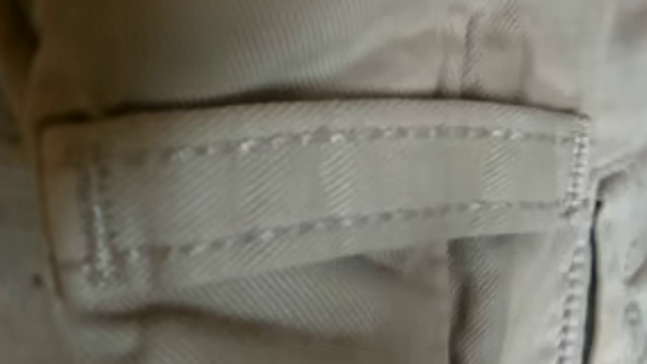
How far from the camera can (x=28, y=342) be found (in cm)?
18.7

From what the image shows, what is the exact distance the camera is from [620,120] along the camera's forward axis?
0.663 feet

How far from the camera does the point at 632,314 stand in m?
0.230

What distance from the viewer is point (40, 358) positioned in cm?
19.0

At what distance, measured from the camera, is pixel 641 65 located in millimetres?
196

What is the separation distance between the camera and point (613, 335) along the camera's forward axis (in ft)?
0.750

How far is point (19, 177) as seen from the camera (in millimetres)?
168

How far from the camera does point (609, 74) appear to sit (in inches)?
7.62
